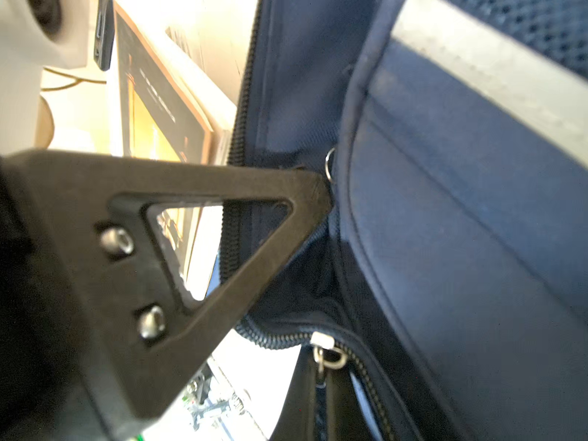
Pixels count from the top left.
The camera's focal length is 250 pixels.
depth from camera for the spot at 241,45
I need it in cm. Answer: The depth is 17.3 centimeters.
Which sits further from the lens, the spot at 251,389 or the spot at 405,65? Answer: It's the spot at 251,389.
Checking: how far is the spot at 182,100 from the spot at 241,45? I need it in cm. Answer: Looks like 6.4 centimeters.
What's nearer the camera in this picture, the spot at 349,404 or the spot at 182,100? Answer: Pretty sure it's the spot at 349,404.
